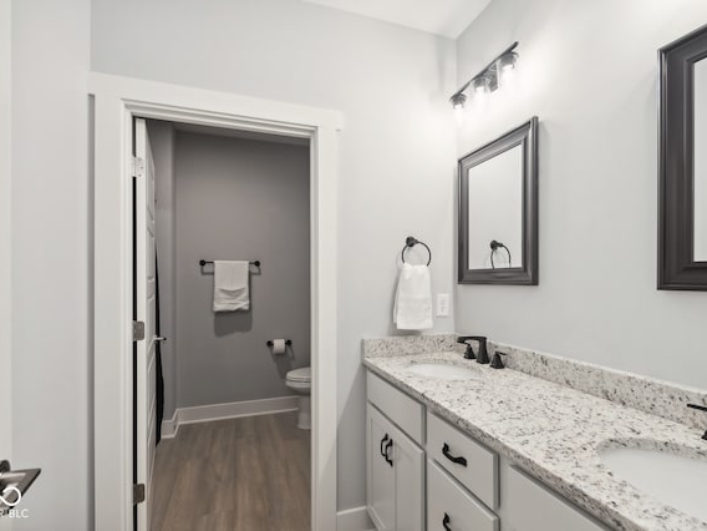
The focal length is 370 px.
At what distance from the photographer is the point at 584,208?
4.31 feet

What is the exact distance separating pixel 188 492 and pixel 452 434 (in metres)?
1.80

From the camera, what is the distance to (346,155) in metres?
1.83

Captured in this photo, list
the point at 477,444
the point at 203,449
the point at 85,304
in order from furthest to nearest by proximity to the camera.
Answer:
1. the point at 203,449
2. the point at 85,304
3. the point at 477,444

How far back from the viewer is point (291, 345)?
11.4 feet

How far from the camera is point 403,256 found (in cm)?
194

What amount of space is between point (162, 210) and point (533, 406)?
273cm

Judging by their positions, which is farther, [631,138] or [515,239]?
[515,239]

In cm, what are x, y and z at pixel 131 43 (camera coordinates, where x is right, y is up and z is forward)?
(-92, 92, 153)

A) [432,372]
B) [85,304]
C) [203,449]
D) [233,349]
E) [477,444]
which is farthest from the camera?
[233,349]

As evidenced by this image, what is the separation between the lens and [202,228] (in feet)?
10.4

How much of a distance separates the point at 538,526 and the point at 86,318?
5.30 feet

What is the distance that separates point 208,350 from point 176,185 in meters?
1.43

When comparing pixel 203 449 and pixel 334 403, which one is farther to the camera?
pixel 203 449

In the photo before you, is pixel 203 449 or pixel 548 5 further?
pixel 203 449

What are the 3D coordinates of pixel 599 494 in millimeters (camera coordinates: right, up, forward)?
(449, -417, 673)

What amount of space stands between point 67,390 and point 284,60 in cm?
162

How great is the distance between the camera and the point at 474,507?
3.31 feet

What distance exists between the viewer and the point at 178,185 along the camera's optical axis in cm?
310

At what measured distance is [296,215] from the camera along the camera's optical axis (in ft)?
11.5

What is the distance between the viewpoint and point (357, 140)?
185 centimetres

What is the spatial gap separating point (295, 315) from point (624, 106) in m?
2.89

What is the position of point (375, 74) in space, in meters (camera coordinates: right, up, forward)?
(0.11, 0.98, 1.89)
